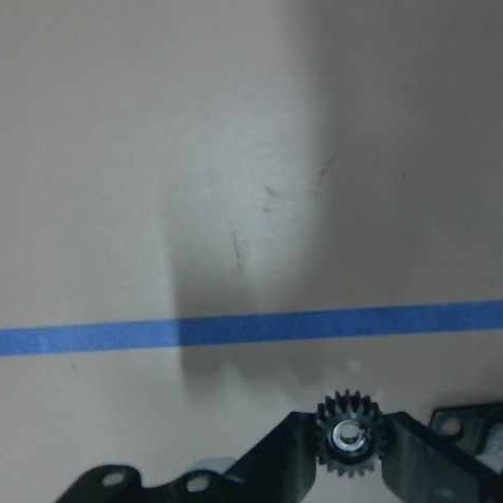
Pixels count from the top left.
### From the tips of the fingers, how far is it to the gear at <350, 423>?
~2.4 centimeters

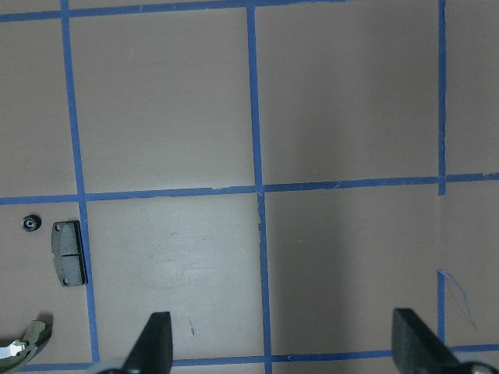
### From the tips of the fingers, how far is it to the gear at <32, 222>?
~44.7 centimeters

